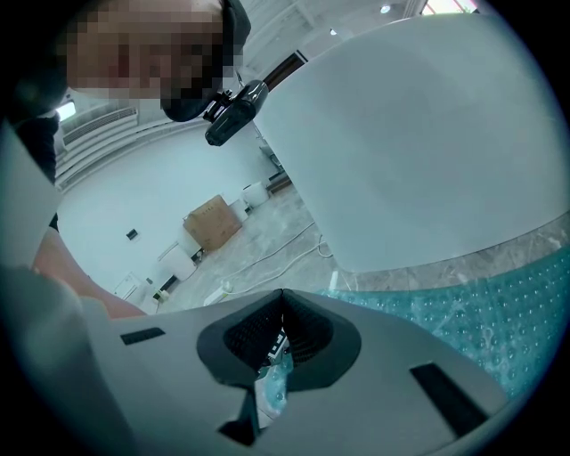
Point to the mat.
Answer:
(499,321)

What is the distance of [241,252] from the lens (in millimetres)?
1158

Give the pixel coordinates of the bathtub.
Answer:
(427, 134)

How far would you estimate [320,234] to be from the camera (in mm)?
725

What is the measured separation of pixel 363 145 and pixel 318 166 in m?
0.104

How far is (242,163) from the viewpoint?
3.256 m

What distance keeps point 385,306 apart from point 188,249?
2.673 m

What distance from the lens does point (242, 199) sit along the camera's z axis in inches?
121.27

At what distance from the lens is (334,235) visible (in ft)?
1.258

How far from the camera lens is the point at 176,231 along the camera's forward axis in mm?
1946

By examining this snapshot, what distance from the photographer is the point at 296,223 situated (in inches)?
40.82

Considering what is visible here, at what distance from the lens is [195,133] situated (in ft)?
7.727

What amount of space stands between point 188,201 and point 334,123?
9.058ft

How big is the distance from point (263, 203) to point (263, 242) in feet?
6.362

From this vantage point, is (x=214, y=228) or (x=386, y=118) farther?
(x=214, y=228)

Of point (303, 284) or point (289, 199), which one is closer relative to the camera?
point (303, 284)

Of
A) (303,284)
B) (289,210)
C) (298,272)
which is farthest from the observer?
(289,210)

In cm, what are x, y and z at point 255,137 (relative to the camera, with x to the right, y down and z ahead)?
(-100.8, -272.4, 375.5)

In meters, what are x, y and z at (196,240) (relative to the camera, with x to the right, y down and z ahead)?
(-1.585, 0.282, 2.080)
